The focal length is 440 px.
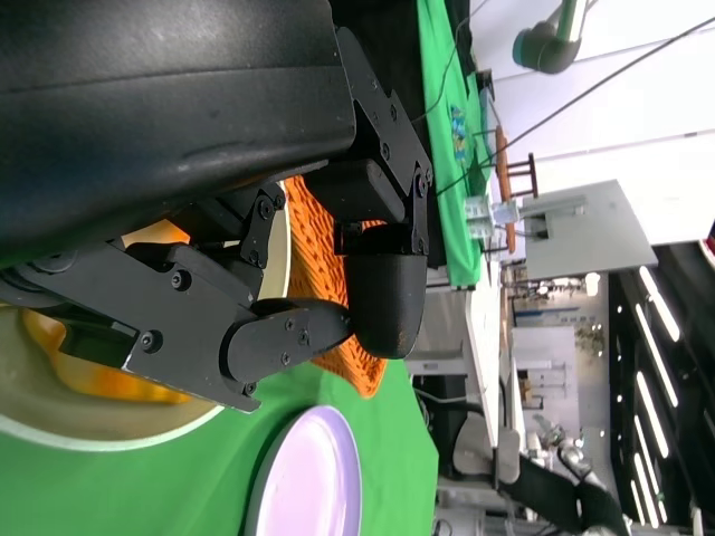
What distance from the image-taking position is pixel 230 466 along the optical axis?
1.121ft

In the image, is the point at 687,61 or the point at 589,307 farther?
the point at 589,307

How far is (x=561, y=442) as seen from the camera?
2.408m

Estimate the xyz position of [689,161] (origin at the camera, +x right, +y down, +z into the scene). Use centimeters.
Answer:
(144.4, -48.0, 192.2)

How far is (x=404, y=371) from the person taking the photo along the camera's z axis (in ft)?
2.588

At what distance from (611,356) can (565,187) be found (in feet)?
11.880

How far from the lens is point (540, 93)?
1.854 meters

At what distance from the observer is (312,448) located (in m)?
0.455

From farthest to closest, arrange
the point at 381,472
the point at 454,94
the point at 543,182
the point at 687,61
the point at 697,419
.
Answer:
the point at 697,419 > the point at 543,182 > the point at 687,61 > the point at 454,94 > the point at 381,472

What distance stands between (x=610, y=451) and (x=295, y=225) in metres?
5.695

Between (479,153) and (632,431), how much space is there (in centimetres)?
487.2

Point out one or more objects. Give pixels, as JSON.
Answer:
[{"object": "bowl", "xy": [67, 430]}]

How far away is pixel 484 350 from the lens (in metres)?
1.458

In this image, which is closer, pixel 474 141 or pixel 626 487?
pixel 474 141

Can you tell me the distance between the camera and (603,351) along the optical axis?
492.2 cm

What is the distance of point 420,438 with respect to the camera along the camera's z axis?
0.839 m

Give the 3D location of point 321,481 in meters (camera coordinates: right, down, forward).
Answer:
(-0.048, 0.229, 0.469)

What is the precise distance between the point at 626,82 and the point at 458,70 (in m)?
1.081
